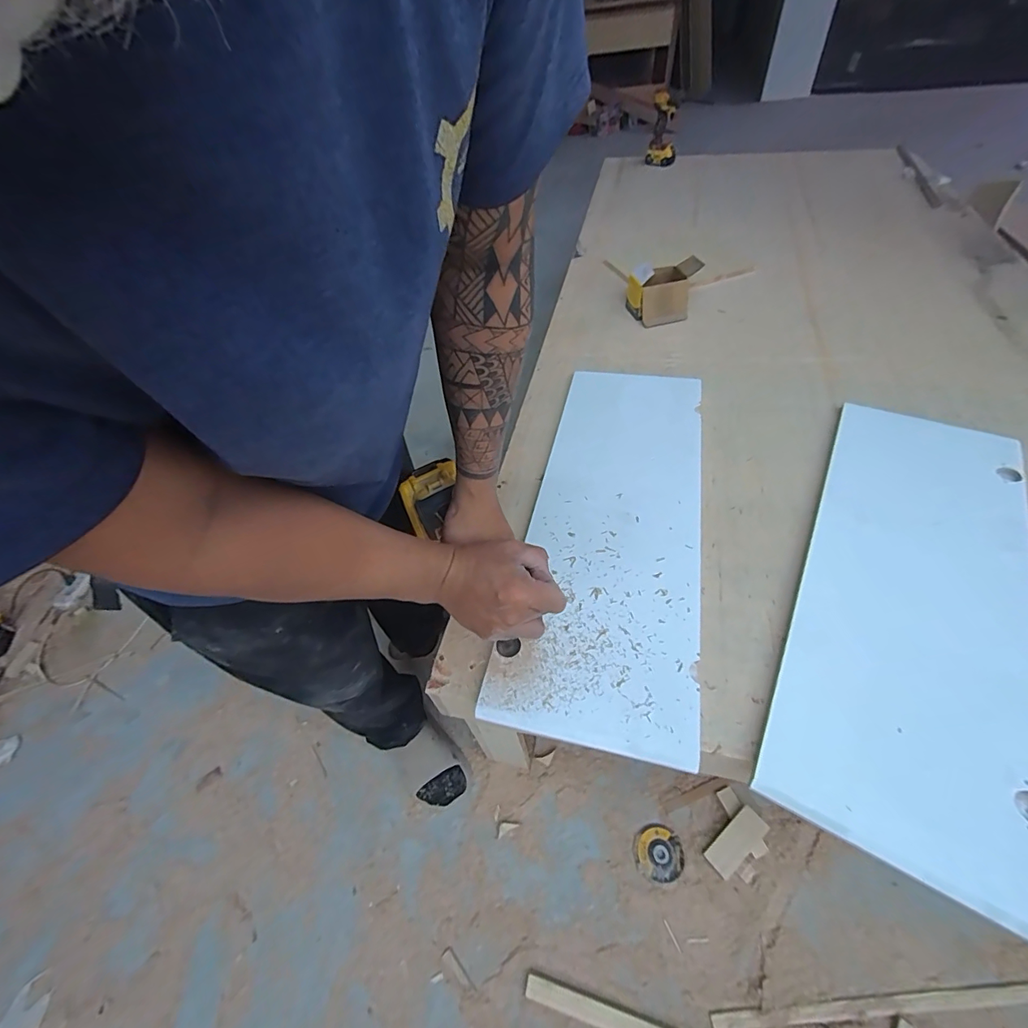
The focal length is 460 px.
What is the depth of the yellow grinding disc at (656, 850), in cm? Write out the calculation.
Edge pixels: (659, 824), (659, 884)
Real size ≈ 11.6 cm
Size in the image = 884 - 824 = 60 px
Distance = focal length * real size / size in the image = 460 * 11.6 / 60 = 88.9 cm
